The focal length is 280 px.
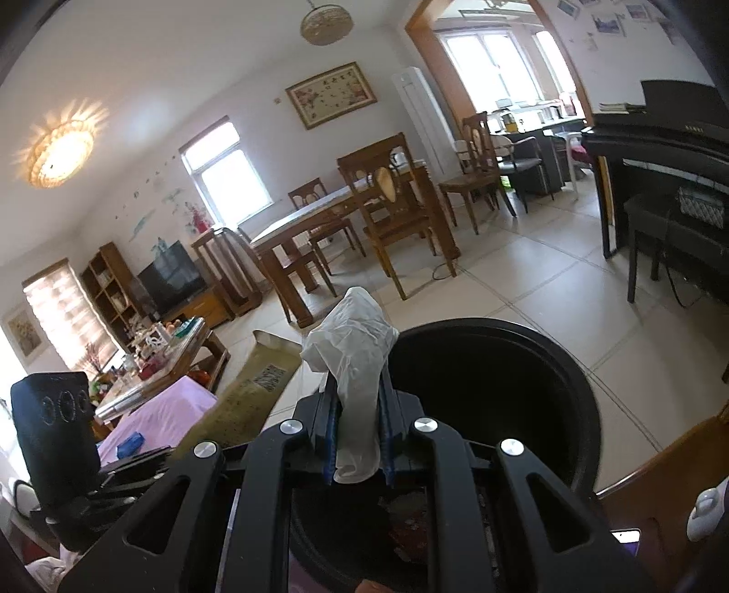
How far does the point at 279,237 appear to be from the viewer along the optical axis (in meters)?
1.865

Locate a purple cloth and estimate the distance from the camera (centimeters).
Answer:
[160, 420], 39.2 centimeters

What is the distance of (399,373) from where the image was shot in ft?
1.024

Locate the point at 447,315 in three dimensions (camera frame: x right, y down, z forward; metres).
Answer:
(0.481, 0.050, 1.478)

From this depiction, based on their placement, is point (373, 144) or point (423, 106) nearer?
point (373, 144)

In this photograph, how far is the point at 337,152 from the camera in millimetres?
2987

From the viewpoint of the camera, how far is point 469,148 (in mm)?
2194

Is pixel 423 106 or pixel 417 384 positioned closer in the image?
pixel 417 384

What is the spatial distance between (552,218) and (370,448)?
2.412 m

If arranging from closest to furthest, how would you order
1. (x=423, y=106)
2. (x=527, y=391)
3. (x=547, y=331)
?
(x=527, y=391)
(x=547, y=331)
(x=423, y=106)

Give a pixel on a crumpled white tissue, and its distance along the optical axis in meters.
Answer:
[353, 347], 0.106 meters

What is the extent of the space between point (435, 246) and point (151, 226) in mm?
3655

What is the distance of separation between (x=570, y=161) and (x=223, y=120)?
149.47 inches

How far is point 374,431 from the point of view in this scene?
9.5cm

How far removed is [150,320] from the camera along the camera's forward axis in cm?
329.4

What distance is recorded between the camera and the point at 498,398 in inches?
9.82

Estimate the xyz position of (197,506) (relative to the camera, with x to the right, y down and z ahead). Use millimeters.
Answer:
(-37, 46, 44)

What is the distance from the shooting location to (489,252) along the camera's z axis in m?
1.827

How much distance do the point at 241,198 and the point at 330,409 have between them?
366.0 cm
